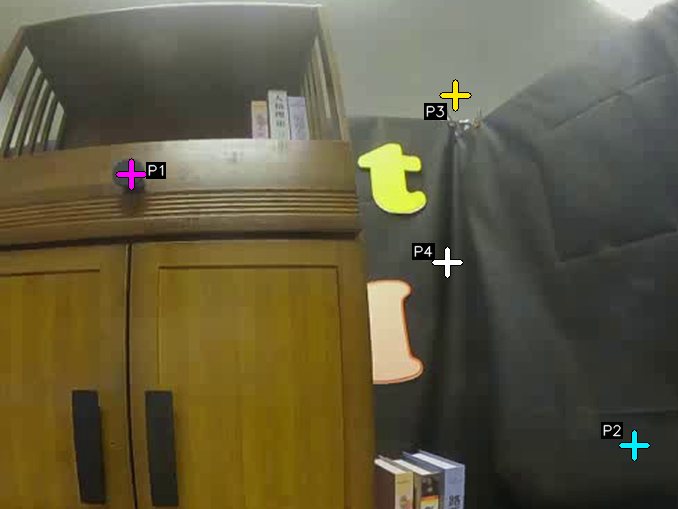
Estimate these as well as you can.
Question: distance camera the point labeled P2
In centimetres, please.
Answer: 66.1

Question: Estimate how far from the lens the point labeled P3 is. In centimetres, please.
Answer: 174.8

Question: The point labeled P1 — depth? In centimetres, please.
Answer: 51.5

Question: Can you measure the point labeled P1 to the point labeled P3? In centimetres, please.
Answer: 159.0

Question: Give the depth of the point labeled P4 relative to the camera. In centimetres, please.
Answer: 144.5

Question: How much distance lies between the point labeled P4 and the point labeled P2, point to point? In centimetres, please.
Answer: 89.4

